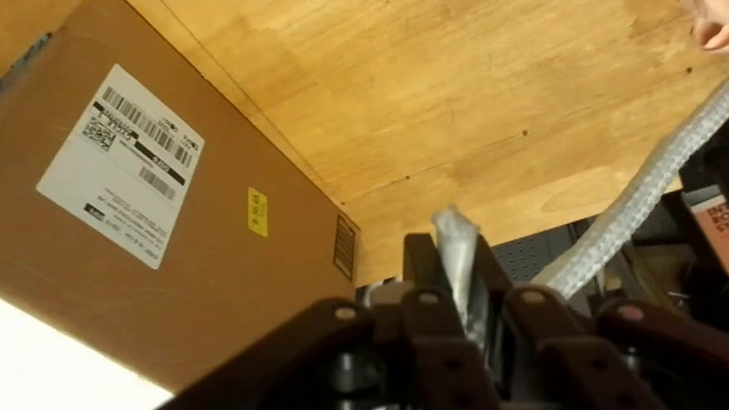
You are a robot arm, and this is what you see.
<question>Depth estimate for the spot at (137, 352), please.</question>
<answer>~15.4 inches</answer>
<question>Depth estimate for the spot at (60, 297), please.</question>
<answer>~14.2 inches</answer>
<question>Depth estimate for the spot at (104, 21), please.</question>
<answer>~19.6 inches</answer>
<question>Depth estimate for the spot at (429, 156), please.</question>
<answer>~25.4 inches</answer>
